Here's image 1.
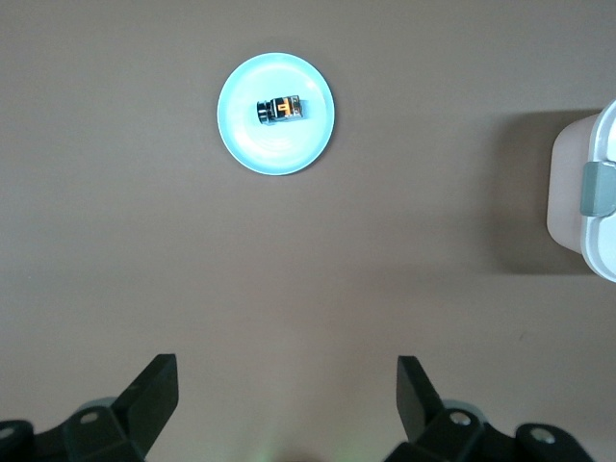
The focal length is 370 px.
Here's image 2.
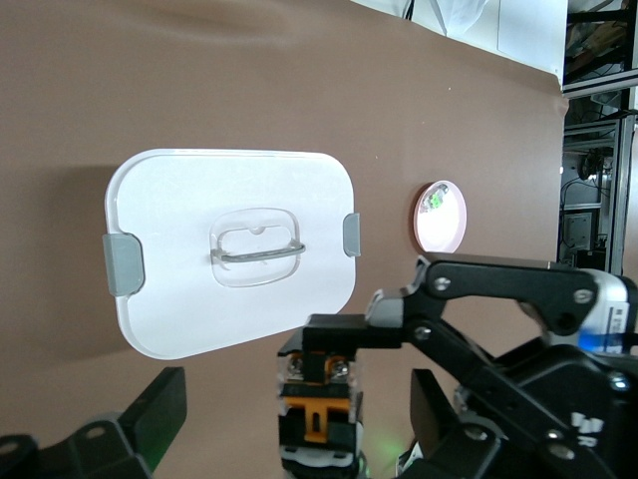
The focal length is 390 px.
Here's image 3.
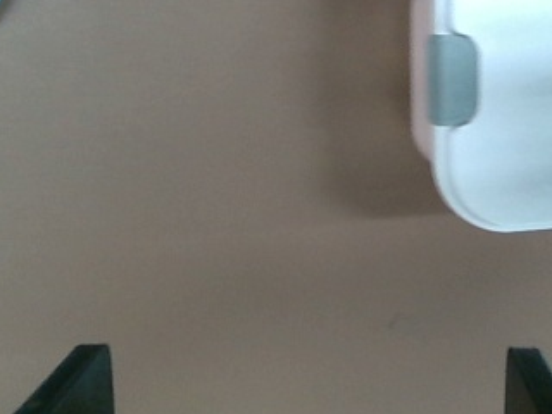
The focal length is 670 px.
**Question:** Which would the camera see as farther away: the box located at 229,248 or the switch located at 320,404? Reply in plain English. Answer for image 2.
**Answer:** As for the box located at 229,248 and the switch located at 320,404, the farther away is the box.

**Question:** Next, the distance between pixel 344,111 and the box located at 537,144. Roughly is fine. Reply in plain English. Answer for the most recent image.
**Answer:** Taking depth into account, pixel 344,111 and the box located at 537,144 are 192mm apart.

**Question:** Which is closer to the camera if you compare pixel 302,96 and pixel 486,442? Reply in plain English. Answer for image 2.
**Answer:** Of pixel 302,96 and pixel 486,442, nearest the camera position is pixel 486,442.

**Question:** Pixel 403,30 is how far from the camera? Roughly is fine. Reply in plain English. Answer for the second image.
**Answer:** Pixel 403,30 lies at roughly 819mm from the camera.

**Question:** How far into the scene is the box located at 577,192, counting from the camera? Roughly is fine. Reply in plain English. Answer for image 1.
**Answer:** The camera depth at the box located at 577,192 is 489mm.

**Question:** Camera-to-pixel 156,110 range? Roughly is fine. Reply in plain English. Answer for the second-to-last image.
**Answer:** The camera depth at pixel 156,110 is 547mm.

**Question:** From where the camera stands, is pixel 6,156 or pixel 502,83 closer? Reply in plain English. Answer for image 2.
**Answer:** Between pixel 502,83 and pixel 6,156, the nearer to the camera turns out to be pixel 6,156.

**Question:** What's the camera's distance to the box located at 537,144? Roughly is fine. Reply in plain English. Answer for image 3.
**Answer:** Looking through the camera, the box located at 537,144 is about 481mm away.

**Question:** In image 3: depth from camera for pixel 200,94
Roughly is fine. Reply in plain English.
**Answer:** The camera depth at pixel 200,94 is 596mm.

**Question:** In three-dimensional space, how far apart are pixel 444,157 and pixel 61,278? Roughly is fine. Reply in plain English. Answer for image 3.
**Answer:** Measured point to point, pixel 444,157 and pixel 61,278 are 358mm apart.

